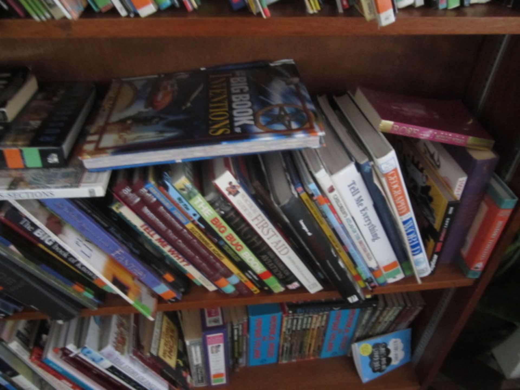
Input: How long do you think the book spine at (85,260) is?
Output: roughly 25.0 centimetres
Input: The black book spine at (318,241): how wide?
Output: roughly 2.9 centimetres
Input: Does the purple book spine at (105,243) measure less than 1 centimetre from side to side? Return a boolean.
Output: false
